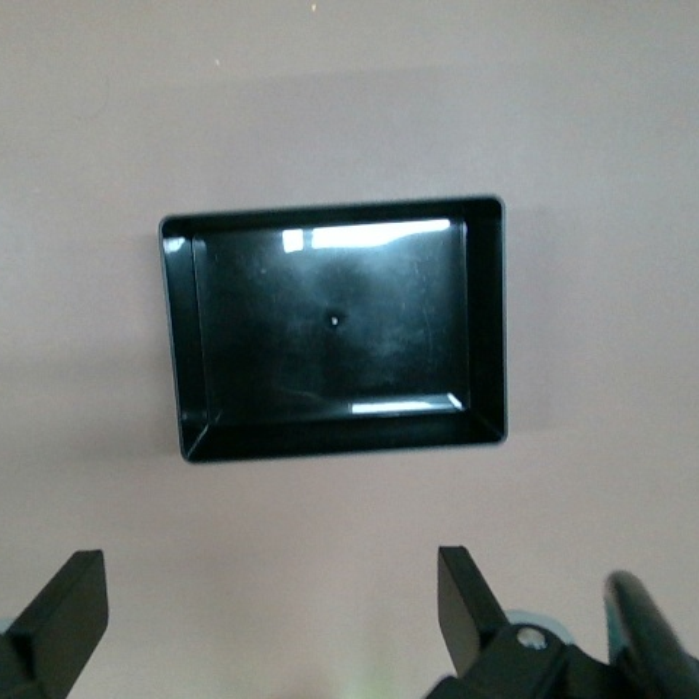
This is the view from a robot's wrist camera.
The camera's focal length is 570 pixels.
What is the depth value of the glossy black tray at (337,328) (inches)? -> 24.7 inches from the camera.
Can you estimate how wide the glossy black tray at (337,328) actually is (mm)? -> Around 341 millimetres across.
